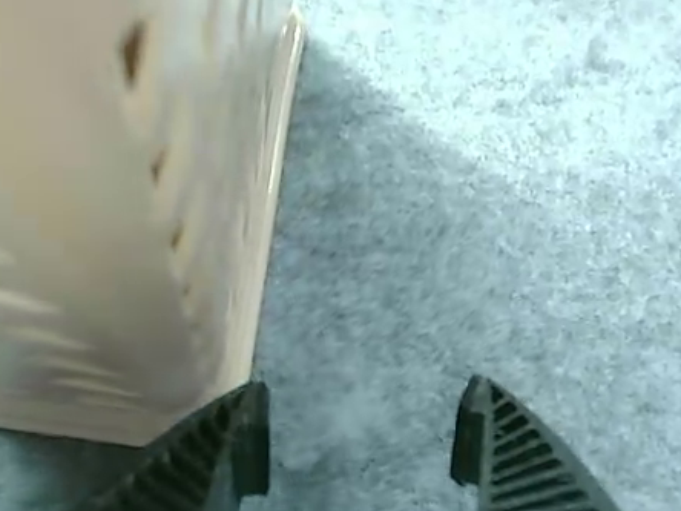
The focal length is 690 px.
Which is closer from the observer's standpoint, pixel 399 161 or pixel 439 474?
pixel 439 474

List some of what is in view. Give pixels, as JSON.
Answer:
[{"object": "basket", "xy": [49, 128]}]

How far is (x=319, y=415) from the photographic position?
0.17 metres

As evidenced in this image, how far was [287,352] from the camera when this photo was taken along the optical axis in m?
0.17

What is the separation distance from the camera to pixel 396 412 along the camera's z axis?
0.17m

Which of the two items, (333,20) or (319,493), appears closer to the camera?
(319,493)

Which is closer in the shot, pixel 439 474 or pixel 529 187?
pixel 439 474

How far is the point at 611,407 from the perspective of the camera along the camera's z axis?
178mm

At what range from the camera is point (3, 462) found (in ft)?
0.52

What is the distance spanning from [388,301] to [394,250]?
1.5 centimetres

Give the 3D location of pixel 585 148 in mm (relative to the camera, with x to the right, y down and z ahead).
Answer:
(72, -32, 208)

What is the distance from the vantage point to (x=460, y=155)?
0.20 m

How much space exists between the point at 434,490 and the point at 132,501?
0.297 ft

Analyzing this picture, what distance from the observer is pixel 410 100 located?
20.8cm

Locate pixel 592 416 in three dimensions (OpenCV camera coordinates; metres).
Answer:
(0.064, 0.041, 0.176)

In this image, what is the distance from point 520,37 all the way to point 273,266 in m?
0.11

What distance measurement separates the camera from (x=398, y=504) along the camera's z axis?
0.16 meters

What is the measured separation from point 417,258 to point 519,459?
0.09 metres
